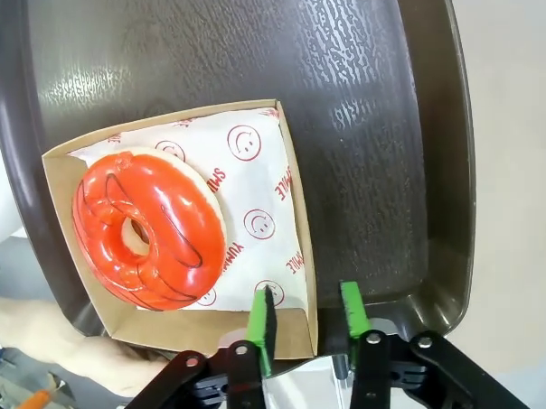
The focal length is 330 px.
> How far does the spot at pixel 245,228 lie from the point of view of this shot?
165 millimetres.
> Which one's nearer, the spot at pixel 151,404 or the red donut @ 151,231?
The spot at pixel 151,404.
> For this image, determine the depth of the spot at pixel 134,289.
163 millimetres.
> How much farther away does the spot at pixel 479,144 sit than the spot at pixel 215,217?
187 millimetres.
